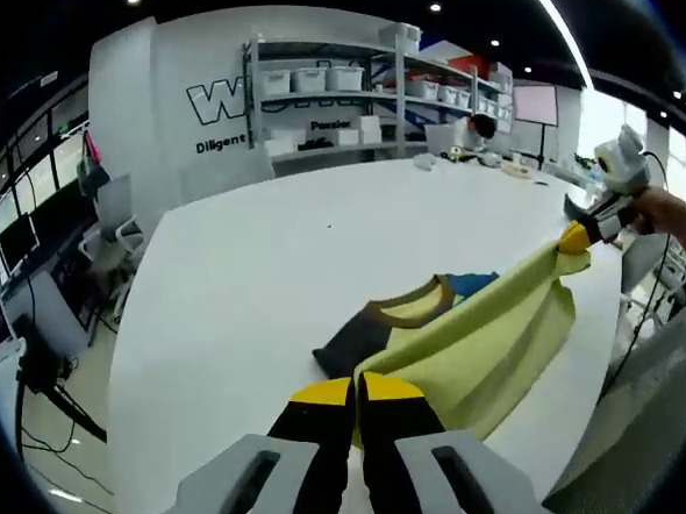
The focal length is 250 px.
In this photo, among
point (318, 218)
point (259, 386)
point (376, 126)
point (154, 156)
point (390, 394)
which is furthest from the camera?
point (376, 126)

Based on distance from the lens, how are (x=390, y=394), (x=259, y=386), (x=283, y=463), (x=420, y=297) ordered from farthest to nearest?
1. (x=420, y=297)
2. (x=259, y=386)
3. (x=390, y=394)
4. (x=283, y=463)

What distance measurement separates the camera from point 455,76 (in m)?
2.588

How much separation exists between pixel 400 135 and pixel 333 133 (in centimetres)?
74.1

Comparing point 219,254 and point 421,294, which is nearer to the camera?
point 421,294

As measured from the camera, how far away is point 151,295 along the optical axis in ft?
1.205

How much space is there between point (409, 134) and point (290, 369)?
355.3 centimetres

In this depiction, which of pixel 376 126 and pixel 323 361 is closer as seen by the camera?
pixel 323 361

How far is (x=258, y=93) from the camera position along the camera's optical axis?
1619mm

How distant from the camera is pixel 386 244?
1.551 ft

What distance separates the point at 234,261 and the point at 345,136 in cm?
227.3

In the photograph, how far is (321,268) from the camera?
418 millimetres

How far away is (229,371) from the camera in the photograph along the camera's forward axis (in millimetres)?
245

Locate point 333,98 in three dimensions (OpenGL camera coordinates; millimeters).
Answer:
(-122, 1759, -2323)

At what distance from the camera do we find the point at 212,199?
862 millimetres

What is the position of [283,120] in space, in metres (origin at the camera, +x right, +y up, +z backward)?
(-0.666, 1.507, -2.366)

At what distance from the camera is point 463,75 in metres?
2.451

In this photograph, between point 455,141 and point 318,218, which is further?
point 455,141

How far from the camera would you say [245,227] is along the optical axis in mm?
587

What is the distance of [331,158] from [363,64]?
1.416m

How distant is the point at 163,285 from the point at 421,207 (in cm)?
65.0

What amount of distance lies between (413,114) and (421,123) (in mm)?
214

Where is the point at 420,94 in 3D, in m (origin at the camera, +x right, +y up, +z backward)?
(0.945, 2.045, -2.494)
